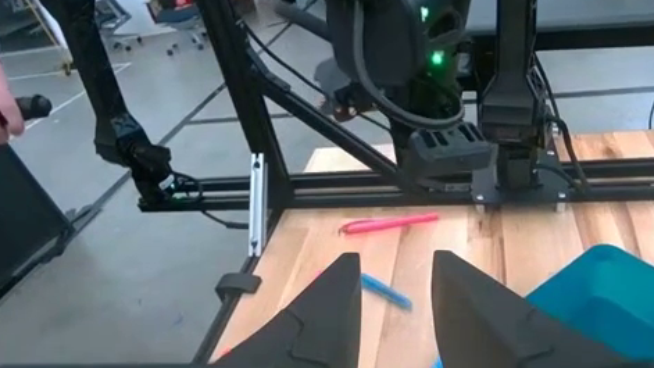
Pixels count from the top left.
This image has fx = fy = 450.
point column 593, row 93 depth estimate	251cm
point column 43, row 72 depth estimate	537cm
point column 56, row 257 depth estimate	231cm
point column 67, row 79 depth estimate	504cm
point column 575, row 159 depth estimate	61cm
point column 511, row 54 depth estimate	48cm
